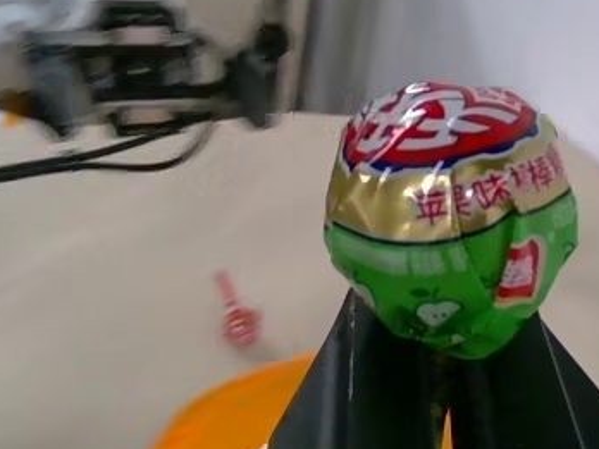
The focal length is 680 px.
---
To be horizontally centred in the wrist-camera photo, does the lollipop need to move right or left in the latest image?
Left
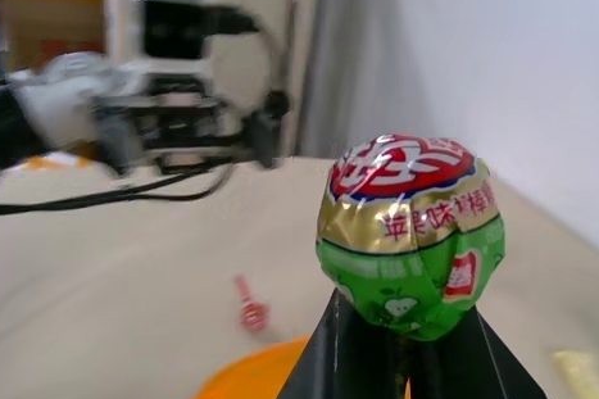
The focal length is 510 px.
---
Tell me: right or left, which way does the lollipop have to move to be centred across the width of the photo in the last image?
Left
